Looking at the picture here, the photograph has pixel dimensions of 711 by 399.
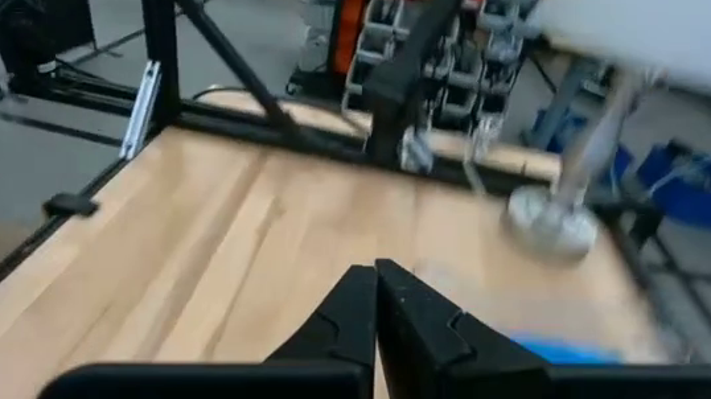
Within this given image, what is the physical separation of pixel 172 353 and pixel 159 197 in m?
0.240

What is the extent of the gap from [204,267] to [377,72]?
0.367m

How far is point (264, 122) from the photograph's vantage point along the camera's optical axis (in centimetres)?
72.1

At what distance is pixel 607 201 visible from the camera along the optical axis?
0.709 metres

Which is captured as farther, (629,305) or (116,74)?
(116,74)

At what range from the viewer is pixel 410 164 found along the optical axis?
2.310 ft

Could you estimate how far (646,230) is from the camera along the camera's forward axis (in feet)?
2.238

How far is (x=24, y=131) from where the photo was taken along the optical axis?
1.955m

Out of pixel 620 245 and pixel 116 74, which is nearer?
pixel 620 245

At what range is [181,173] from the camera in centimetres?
60.1

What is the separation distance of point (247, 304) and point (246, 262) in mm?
62

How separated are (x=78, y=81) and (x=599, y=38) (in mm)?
784

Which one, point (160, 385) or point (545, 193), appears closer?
point (160, 385)

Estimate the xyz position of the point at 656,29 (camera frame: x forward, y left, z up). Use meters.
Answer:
(0.407, -0.275, 0.156)

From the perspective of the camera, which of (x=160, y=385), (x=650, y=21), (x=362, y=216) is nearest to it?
(x=160, y=385)

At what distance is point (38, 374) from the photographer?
34.6 cm

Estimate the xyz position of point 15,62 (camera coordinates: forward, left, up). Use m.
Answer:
(0.665, 0.557, 0.224)

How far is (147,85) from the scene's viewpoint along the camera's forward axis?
2.047 ft

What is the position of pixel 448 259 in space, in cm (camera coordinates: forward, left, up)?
(56.9, -12.1, -7.9)

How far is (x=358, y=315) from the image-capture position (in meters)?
0.074

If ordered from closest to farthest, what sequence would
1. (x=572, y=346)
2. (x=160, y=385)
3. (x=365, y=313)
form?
1. (x=160, y=385)
2. (x=365, y=313)
3. (x=572, y=346)

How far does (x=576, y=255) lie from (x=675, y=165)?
2754mm

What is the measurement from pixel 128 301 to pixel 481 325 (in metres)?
0.439
